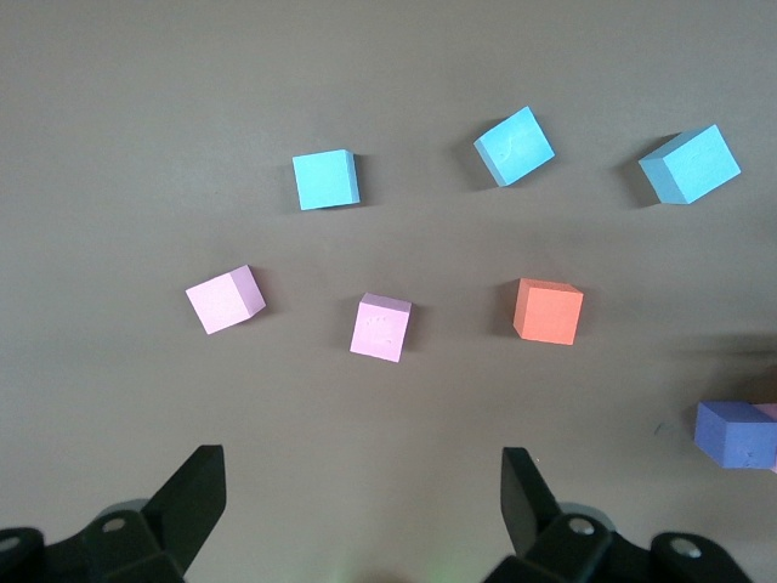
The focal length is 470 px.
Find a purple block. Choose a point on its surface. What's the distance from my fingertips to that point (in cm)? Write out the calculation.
Where the fingertips would meet: at (362, 474), depth ~ 16.4 cm
Purple block: at (735, 434), depth ~ 55.3 cm
Forward = object depth - fingertip depth = 55.3 - 16.4 = 38.9 cm
Right of the fingertips ~ 41.7 cm
Down from the fingertips ~ 10.1 cm
Straight-line distance = sqrt(forward**2 + right**2 + down**2) = sqrt(38.9**2 + 41.7**2 + 10.1**2) = 57.9 cm
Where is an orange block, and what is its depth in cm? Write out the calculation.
Pixel: (549, 306)
Edge pixels: (543, 341), (552, 282)
Span in pixels = sqrt((552 - 543)**2 + (341 - 282)**2) = 60 px
Real span ~ 6.9 cm
Distance = focal length * real span / span in pixels = 470 * 6.9 / 60 = 54.0 cm
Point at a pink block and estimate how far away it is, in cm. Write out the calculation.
Pixel: (227, 298)
Edge pixels: (197, 312), (257, 287)
Span in pixels = sqrt((257 - 197)**2 + (312 - 287)**2) = 65 px
Real span ~ 7.9 cm
Distance = focal length * real span / span in pixels = 470 * 7.9 / 65 = 57.1 cm
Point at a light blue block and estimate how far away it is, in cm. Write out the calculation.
Pixel: (695, 163)
Edge pixels: (674, 139), (706, 193)
Span in pixels = sqrt((706 - 674)**2 + (193 - 139)**2) = 63 px
Real span ~ 6.9 cm
Distance = focal length * real span / span in pixels = 470 * 6.9 / 63 = 51.5 cm
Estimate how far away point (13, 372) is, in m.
0.670
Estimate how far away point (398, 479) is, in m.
0.665
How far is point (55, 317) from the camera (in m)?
0.647
